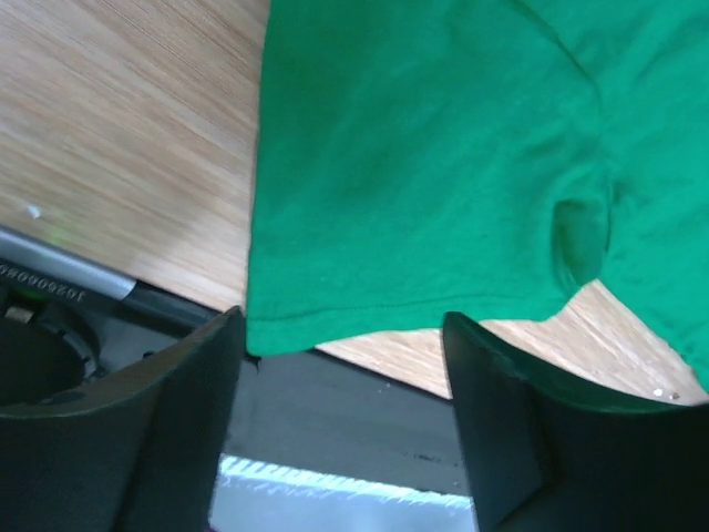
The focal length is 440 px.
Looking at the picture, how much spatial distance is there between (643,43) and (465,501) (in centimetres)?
43.9

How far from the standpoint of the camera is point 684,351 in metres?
0.321

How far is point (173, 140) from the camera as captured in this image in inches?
5.34

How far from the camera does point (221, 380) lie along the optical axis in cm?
12.3

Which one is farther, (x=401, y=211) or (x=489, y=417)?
(x=401, y=211)

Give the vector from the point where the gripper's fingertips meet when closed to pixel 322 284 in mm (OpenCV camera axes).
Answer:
(-11, -11, 42)

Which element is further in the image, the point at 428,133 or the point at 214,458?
the point at 428,133

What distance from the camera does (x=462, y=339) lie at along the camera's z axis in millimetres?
128

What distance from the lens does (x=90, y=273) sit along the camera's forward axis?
16.1 cm

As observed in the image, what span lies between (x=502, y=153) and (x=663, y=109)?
67 mm

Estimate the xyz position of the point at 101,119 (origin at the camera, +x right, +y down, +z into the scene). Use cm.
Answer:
(-7.5, -4.4, 12.7)

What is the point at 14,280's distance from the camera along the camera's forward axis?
0.153 metres

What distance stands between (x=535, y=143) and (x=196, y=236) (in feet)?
0.434

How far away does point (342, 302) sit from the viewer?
7.93 inches

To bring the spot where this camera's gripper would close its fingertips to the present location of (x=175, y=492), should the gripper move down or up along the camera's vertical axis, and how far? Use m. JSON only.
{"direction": "down", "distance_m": 0.029}

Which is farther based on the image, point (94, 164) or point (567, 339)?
point (567, 339)

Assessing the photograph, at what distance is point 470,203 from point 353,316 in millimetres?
76

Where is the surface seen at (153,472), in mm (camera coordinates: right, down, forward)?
(-38, 38, 80)

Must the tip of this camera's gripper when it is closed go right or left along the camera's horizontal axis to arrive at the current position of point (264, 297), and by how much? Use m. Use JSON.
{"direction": "left", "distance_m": 0.036}

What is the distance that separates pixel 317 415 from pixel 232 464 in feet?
0.234

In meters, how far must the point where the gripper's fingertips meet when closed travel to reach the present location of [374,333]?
0.079

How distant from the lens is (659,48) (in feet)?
0.490

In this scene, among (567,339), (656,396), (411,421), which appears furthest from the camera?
(656,396)

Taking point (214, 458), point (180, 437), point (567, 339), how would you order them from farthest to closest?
point (567, 339)
point (214, 458)
point (180, 437)

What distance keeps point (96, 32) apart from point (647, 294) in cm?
29.2

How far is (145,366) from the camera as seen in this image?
95 mm

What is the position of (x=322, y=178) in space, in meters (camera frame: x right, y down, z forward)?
(-0.012, -0.032, 0.157)
